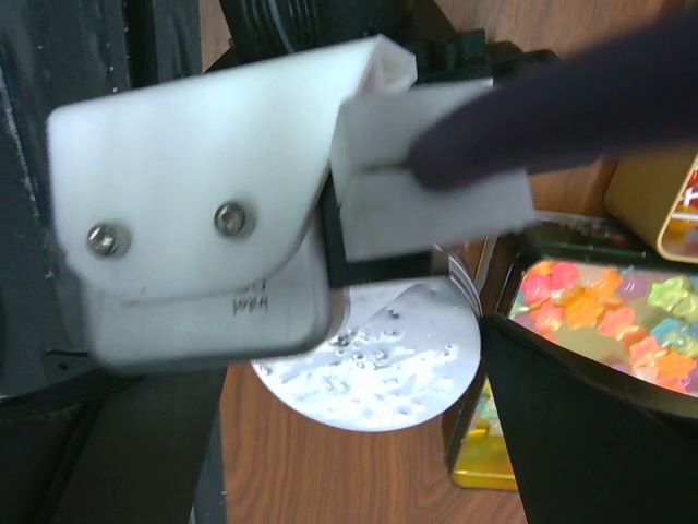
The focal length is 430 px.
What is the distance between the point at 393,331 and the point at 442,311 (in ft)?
0.06

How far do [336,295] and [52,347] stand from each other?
1.011 ft

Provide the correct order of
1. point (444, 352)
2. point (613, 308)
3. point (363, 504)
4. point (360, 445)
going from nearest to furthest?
point (444, 352), point (613, 308), point (360, 445), point (363, 504)

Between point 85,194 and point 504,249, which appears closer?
point 85,194

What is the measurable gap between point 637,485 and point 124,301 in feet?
0.27

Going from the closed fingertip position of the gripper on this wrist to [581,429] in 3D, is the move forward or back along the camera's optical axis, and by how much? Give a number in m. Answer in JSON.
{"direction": "back", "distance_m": 0.070}

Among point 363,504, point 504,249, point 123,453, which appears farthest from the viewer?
point 363,504

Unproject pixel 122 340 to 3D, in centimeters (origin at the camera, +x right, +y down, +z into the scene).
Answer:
(-3.5, 1.1, 6.3)

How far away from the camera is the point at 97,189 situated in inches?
2.50

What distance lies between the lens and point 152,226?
61mm

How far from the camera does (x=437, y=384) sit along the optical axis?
16.0 cm

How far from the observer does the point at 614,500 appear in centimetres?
7.0

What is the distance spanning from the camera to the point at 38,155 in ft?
0.73

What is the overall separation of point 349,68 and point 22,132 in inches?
9.29

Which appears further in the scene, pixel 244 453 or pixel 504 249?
pixel 244 453

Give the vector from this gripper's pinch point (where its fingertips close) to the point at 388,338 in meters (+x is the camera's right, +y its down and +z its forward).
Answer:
(0.012, 0.007, 0.002)

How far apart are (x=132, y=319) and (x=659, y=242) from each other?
206 millimetres

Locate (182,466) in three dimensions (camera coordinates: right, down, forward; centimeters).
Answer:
(-4.6, 5.1, 11.1)

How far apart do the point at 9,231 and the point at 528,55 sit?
11.13 inches

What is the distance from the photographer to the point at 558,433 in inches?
3.51

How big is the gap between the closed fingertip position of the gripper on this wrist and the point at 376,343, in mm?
12

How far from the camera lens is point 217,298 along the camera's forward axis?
60 mm

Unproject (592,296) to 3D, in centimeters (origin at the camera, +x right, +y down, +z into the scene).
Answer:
(13.7, 1.6, 24.9)

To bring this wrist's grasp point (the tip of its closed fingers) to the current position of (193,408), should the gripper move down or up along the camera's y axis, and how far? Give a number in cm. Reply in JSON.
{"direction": "down", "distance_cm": 2.1}

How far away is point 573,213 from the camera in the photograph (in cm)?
23.3

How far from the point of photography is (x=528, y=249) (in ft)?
0.64

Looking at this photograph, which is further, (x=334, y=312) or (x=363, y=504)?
(x=363, y=504)
